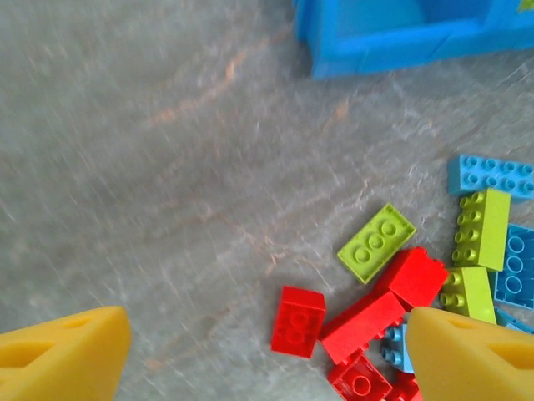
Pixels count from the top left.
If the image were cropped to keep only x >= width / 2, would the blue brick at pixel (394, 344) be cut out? no
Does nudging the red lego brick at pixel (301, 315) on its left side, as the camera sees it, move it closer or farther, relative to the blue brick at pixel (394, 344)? closer
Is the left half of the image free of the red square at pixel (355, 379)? yes
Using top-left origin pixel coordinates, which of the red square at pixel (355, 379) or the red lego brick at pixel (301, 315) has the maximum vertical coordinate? the red square
